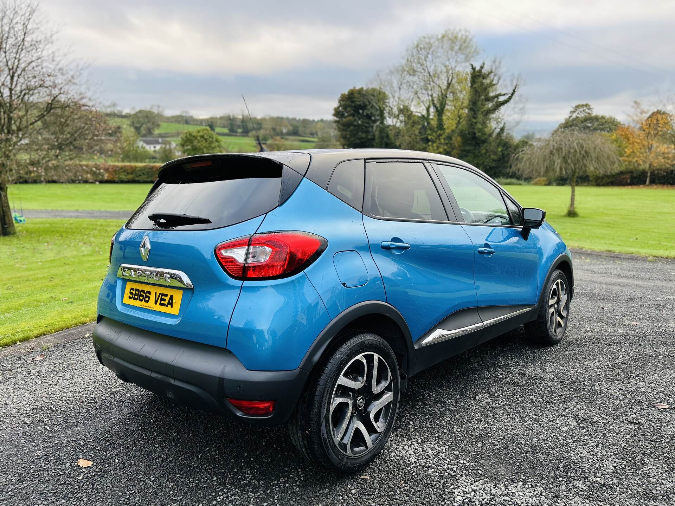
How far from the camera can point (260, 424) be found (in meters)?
2.29

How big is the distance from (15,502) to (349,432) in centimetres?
175

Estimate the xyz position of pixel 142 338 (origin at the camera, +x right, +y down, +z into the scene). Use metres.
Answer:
(-1.09, 0.48, 2.61)

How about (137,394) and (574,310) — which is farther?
(574,310)

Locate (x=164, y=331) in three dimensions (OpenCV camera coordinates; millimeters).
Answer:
(-922, 418, 2486)

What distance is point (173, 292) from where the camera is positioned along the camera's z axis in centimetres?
250

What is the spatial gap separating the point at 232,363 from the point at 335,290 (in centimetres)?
62

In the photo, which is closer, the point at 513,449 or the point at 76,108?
the point at 513,449

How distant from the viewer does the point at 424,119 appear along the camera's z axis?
57094 mm

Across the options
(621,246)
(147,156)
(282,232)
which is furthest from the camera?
(147,156)

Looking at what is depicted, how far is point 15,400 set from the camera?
11.8ft

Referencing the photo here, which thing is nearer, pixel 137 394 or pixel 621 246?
pixel 137 394

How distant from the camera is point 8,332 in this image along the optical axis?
17.2 ft

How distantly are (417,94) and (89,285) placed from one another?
53673 millimetres

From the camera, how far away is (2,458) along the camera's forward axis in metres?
2.80

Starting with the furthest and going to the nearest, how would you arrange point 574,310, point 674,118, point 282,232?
point 674,118, point 574,310, point 282,232

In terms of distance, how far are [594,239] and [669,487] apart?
15537 mm

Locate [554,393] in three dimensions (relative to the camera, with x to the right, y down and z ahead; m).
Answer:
(1.67, 1.08, 3.60)

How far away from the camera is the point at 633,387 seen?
370 cm

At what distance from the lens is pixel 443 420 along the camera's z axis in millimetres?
3176

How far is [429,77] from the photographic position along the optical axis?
5434cm

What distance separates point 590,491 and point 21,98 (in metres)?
18.6

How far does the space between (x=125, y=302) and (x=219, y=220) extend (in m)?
0.84
